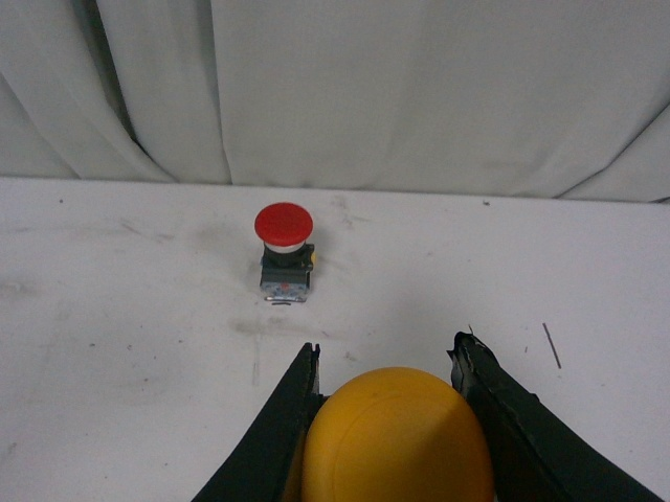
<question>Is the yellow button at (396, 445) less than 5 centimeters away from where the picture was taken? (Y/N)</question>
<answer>N</answer>
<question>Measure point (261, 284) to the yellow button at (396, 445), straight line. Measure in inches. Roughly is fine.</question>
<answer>10</answer>
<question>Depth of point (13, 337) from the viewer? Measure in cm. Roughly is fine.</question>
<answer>29</answer>
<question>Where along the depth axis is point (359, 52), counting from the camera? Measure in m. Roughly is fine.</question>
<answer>0.28</answer>
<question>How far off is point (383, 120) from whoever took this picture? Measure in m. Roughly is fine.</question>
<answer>0.33</answer>
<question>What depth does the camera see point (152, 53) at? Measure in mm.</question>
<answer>272</answer>
